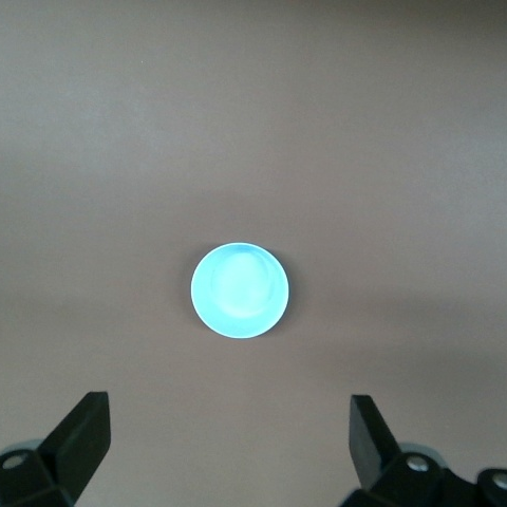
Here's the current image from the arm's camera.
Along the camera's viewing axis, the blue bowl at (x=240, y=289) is fifty-four centimetres out.
